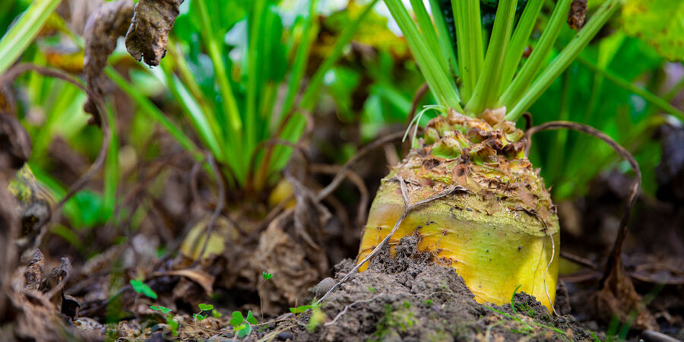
the surface at column 601, row 201 depth	67.3cm
the plant stem at column 154, row 112/the yellow beet root at column 476, row 213 closer to camera	the yellow beet root
the surface at column 319, row 40 depth value	58.7cm
the surface at column 319, row 40 to the yellow beet root at column 476, row 213 straight line	34.6cm
the surface at column 258, row 55 depth from viewpoint	48.9cm
Distance (the surface at column 258, row 55, the plant stem at column 154, row 112)	11.3cm
